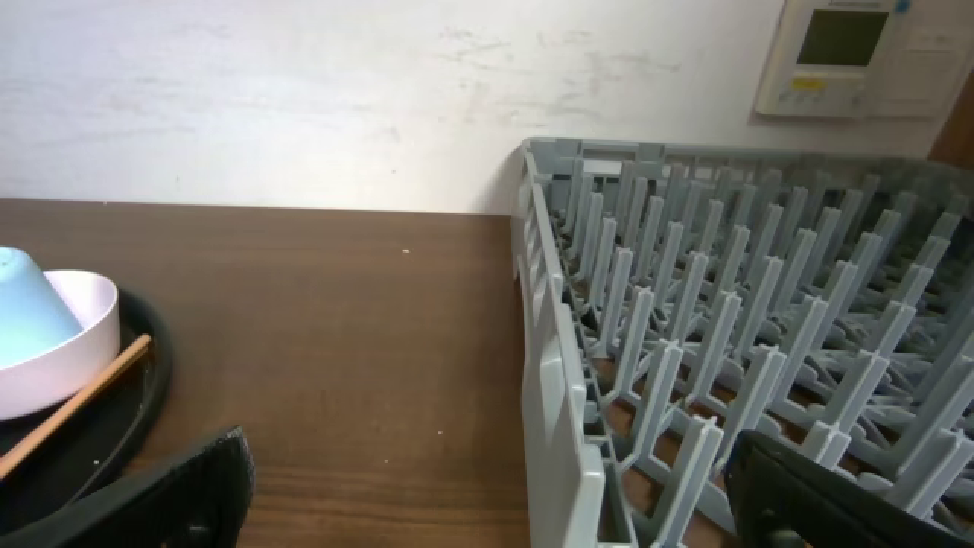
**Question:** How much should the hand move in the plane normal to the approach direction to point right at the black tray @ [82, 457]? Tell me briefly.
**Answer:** Shift 23.3 cm left and 14.5 cm down.

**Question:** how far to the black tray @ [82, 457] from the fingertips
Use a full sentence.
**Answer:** Distance from the claw tips to the black tray @ [82, 457] is estimated at 30.9 cm.

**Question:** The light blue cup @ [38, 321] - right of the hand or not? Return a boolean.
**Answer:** false

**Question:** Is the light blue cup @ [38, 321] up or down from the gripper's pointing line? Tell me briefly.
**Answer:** You'd move down.

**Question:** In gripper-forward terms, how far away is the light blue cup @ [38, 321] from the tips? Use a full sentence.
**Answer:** Measured along the approach axis, the fingertips are short of the light blue cup @ [38, 321] by 19.0 cm.

